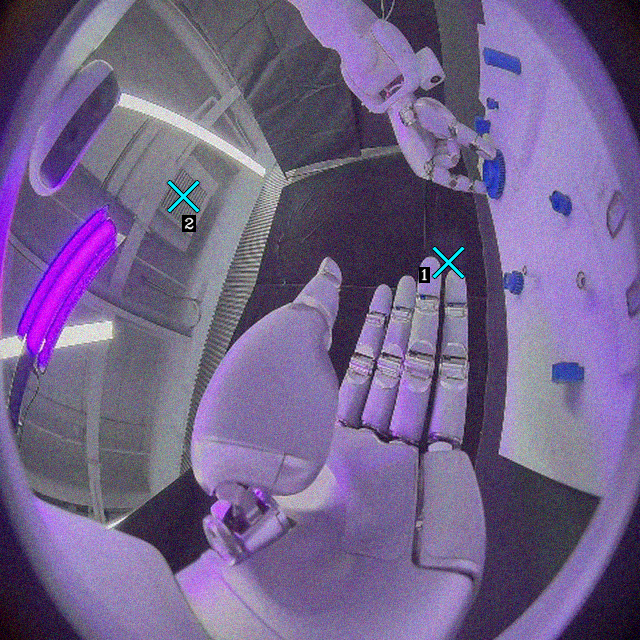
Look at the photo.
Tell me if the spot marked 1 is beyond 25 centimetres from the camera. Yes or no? Yes
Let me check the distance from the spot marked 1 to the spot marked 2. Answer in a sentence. The distance from the spot marked 1 to the spot marked 2 is 242.8 centimetres.
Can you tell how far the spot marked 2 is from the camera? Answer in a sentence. In camera coordinates, the spot marked 2 has a depth of 149.3 centimetres.
